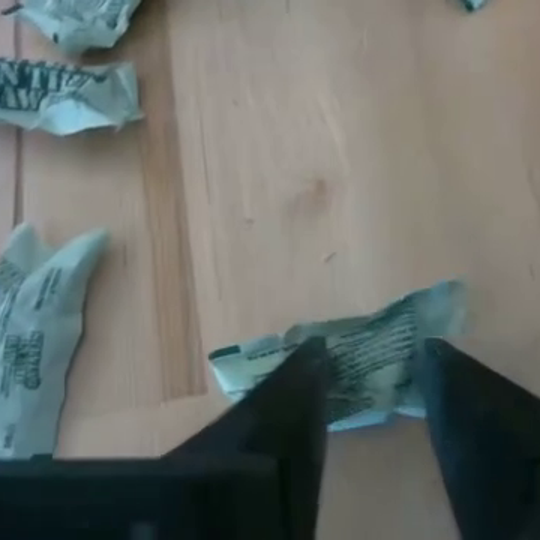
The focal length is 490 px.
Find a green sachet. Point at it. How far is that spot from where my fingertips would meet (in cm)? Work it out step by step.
Where the fingertips would meet: at (377, 359), depth: about 11.0 cm
Green sachet: at (56, 98), depth: about 12.3 cm
Ahead = object depth - fingertip depth = 12.3 - 11.0 = 1.3 cm
Right of the fingertips: about -8.1 cm
Down from the fingertips: about -6.4 cm
Total distance = sqrt(ahead^2 + right^2 + down^2) = sqrt(1.3^2 + (-8.1)^2 + (-6.4)^2) = 10.4 cm
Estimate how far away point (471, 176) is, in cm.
12.3
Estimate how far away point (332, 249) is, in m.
0.119
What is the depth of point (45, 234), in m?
0.125
